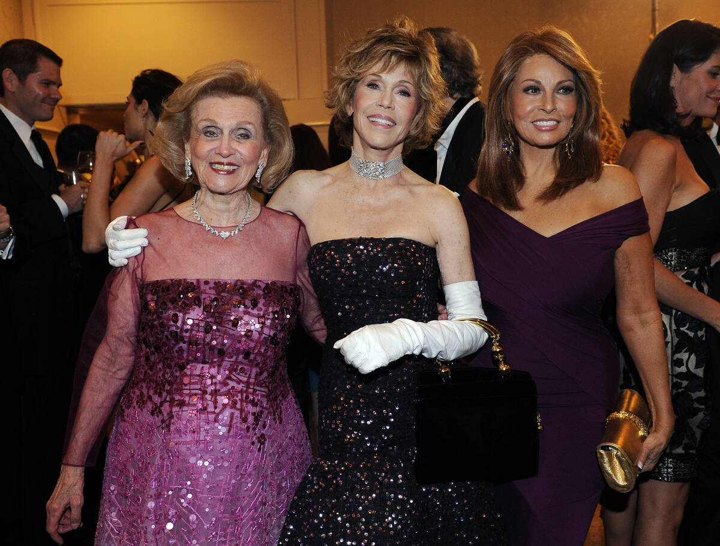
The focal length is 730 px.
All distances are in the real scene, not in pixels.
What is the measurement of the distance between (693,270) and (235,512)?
186cm

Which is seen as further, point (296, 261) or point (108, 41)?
point (108, 41)

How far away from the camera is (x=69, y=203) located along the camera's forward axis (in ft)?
10.7

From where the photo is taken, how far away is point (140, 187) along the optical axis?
2.97 meters

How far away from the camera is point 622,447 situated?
76.6 inches

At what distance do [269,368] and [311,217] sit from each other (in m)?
0.46

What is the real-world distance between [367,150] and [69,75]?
520cm

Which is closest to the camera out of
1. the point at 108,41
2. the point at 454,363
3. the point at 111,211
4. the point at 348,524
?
the point at 348,524

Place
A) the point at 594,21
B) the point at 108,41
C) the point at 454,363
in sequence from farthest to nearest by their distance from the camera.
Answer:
the point at 108,41, the point at 594,21, the point at 454,363

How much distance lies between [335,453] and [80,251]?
250cm

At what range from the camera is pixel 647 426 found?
2.10 metres

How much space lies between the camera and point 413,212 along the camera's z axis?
6.70 feet

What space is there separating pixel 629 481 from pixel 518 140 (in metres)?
1.06

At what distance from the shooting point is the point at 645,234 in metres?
2.13

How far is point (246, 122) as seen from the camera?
1968 millimetres

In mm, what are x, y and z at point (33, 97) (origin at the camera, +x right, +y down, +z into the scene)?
(-1586, -854, 3537)

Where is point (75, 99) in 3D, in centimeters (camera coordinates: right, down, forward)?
(-251, -153, 641)

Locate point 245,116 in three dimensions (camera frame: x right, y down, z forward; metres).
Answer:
(-0.31, -0.43, 1.97)

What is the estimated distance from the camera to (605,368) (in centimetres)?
214

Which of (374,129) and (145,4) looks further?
(145,4)

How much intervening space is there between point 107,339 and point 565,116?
1.45 meters

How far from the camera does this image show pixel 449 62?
296 centimetres

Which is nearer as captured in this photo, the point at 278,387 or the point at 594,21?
the point at 278,387
